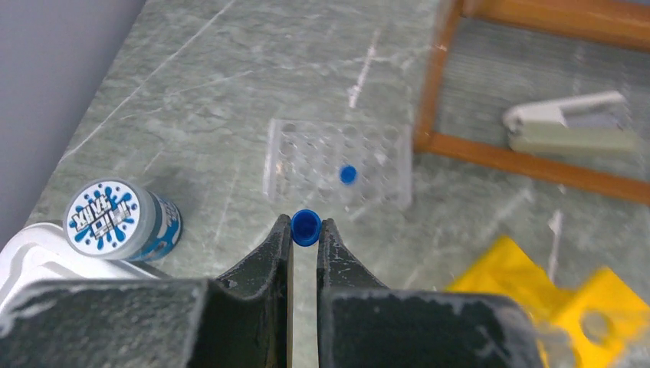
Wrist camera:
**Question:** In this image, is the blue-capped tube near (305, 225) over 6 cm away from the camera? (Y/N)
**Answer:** Y

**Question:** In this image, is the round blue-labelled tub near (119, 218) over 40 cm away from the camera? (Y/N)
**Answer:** N

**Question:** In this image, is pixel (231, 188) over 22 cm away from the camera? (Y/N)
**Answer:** Y

